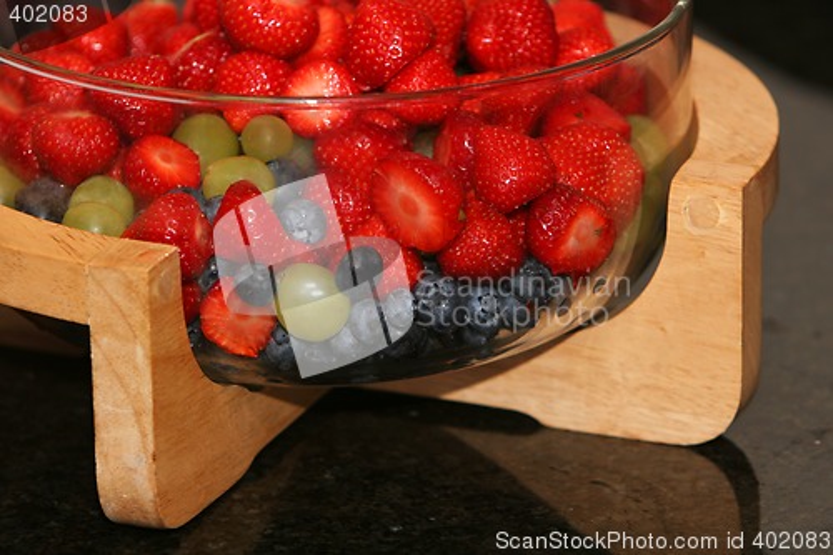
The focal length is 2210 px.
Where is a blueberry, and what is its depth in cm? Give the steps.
Location: (435, 302)
Opposite edges: (430, 272), (442, 332)
Span in the image = sqrt((442 - 430)**2 + (332 - 272)**2) = 61 px
Actual span ~ 1.6 cm
Distance from the camera = focal length * actual span / span in the image = 2210 * 1.6 / 61 = 58.0 cm
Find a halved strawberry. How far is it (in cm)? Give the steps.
Location: (598, 167)
Opposite edges: (560, 129), (638, 205)
Span in the image = sqrt((638 - 560)**2 + (205 - 129)**2) = 109 px
Actual span ~ 3.0 cm
Distance from the camera = focal length * actual span / span in the image = 2210 * 3.0 / 109 = 60.8 cm
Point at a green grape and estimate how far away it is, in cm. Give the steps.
Location: (312, 302)
Opposite edges: (292, 265), (330, 337)
Span in the image = sqrt((330 - 292)**2 + (337 - 265)**2) = 81 px
Actual span ~ 2.1 cm
Distance from the camera = focal length * actual span / span in the image = 2210 * 2.1 / 81 = 57.3 cm
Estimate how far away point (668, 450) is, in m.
0.667
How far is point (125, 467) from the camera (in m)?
0.599
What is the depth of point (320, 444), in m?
0.672
